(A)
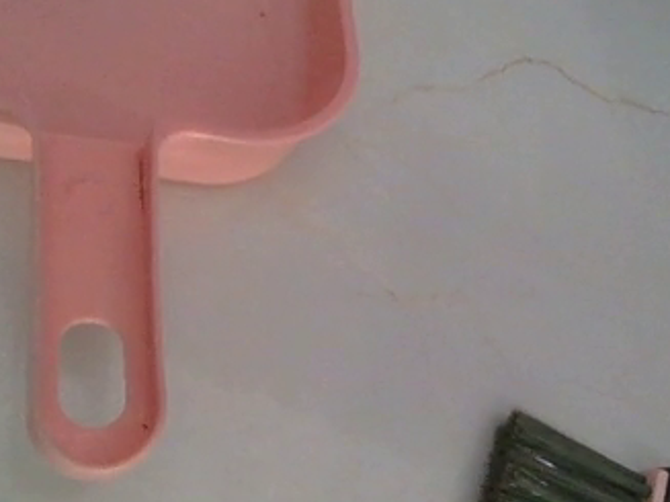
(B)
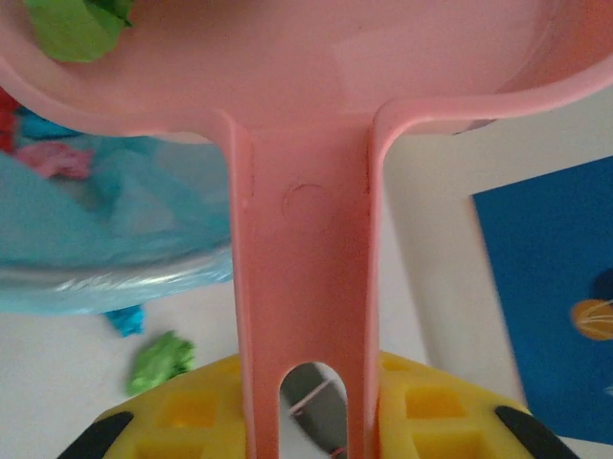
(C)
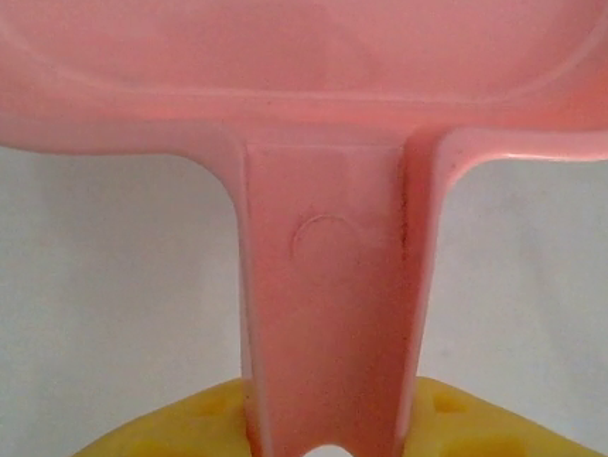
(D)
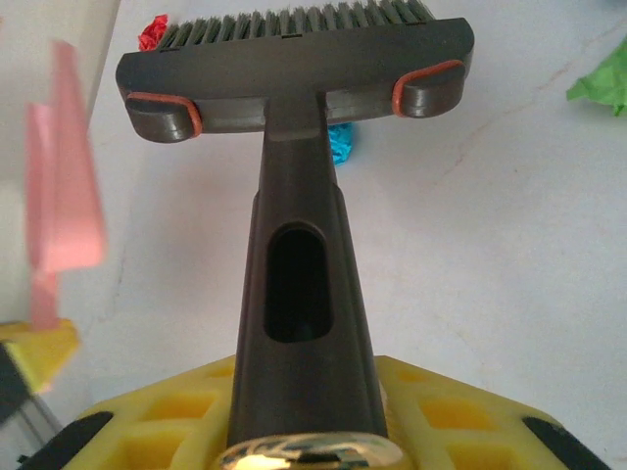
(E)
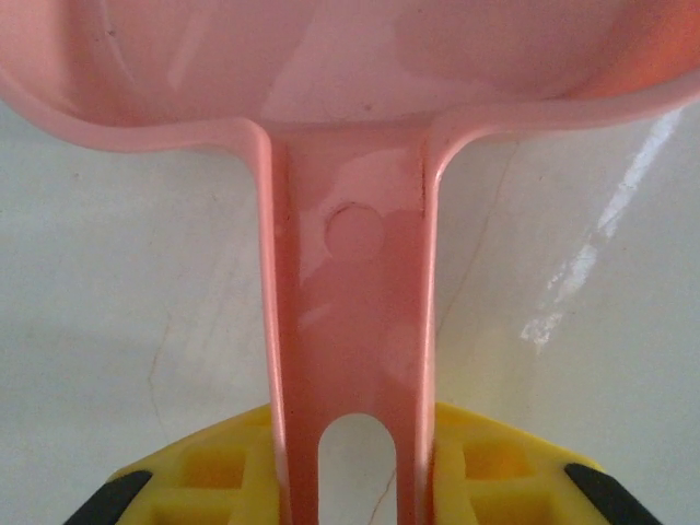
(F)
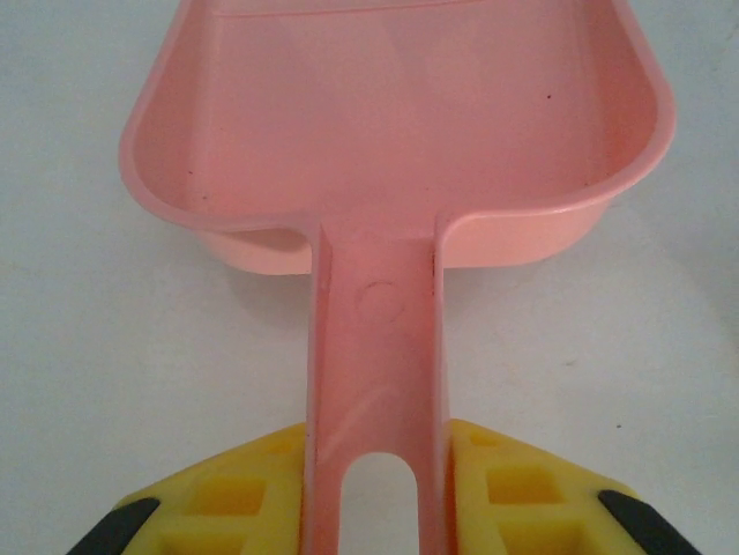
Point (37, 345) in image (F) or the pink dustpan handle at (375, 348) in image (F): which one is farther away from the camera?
point (37, 345) in image (F)
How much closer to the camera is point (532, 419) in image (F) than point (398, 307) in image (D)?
2.5 in
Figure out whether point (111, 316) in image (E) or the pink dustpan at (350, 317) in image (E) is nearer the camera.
the pink dustpan at (350, 317) in image (E)
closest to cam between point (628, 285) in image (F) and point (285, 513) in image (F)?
point (285, 513) in image (F)
